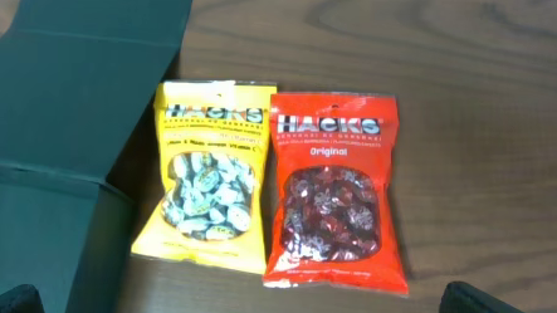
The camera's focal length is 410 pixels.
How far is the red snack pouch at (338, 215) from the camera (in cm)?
35.1
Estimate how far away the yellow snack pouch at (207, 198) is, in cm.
37.2
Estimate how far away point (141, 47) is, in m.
0.422
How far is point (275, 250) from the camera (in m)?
0.330
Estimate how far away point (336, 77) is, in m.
0.392
